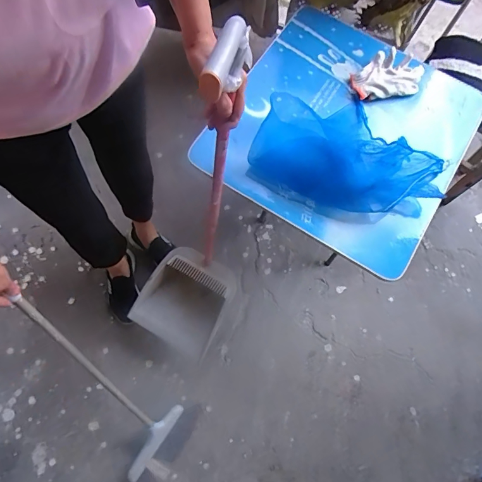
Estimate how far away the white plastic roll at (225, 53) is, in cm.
43.9
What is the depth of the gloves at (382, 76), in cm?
97.9
